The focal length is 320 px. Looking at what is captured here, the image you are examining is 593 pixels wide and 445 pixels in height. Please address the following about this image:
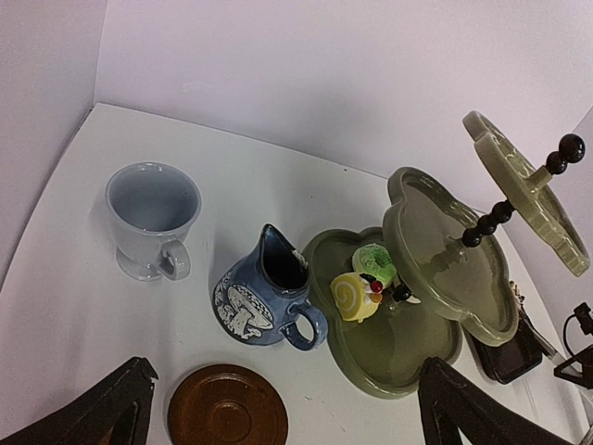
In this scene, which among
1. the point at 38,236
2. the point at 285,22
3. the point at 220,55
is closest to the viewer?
the point at 38,236

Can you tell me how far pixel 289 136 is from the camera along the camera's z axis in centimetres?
57.8

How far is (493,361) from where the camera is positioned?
0.427 meters

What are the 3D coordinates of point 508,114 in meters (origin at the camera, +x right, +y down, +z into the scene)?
(0.499, -0.232, 0.567)

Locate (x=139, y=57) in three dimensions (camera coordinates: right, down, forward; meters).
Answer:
(-0.236, -0.254, 0.422)

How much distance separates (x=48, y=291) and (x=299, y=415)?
27.8cm

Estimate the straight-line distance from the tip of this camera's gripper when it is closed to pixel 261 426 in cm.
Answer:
20.6

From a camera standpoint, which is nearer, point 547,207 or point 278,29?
point 547,207

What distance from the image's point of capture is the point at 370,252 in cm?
42.9

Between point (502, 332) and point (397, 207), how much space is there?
0.602ft

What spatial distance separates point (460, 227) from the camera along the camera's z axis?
38.4 centimetres

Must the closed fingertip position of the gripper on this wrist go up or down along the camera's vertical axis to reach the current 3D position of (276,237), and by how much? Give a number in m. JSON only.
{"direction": "up", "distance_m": 0.033}

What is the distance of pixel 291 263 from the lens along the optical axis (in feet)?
0.990

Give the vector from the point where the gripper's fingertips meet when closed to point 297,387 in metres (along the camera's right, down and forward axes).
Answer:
(0.011, 0.122, 0.199)

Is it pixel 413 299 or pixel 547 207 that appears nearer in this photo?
pixel 547 207

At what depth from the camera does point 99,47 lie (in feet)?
1.282

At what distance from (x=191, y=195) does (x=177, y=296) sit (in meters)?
0.108

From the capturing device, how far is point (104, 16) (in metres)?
0.354

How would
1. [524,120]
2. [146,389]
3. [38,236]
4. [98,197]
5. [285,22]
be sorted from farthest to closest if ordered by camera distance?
[524,120], [285,22], [98,197], [38,236], [146,389]

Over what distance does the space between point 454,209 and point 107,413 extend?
44.7 centimetres

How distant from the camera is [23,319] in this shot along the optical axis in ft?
0.697

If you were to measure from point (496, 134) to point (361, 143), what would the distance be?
0.318 m

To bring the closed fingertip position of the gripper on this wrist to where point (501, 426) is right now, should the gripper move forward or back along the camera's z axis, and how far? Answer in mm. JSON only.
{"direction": "back", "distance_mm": 44}

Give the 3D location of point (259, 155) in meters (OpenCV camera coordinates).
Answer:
(-0.047, -0.106, 0.532)

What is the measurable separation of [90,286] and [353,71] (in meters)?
0.493

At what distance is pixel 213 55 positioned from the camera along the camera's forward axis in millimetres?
442

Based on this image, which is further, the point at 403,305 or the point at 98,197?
the point at 403,305
